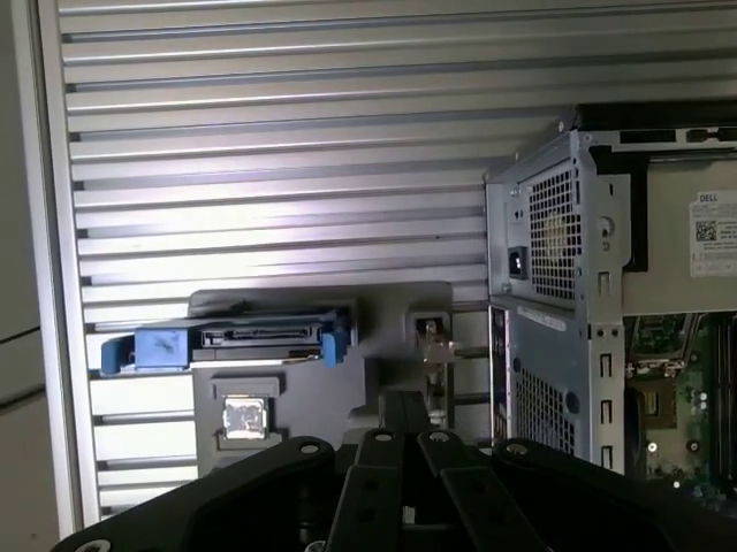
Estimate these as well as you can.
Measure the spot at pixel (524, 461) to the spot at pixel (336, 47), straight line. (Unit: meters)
0.359 m
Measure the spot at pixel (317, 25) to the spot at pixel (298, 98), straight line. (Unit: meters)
0.061 m
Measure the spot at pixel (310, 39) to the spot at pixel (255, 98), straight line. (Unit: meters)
0.066 m
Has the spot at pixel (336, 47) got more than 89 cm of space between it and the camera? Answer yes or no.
no
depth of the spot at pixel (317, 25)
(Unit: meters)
0.369 m
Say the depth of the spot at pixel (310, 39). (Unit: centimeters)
36.9 cm
